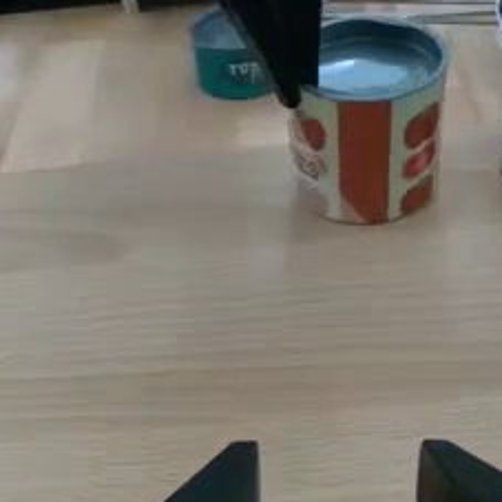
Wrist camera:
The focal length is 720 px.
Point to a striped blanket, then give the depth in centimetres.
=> no striped blanket in view
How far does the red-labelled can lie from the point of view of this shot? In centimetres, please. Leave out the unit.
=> 26.1
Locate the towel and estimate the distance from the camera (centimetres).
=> towel not visible
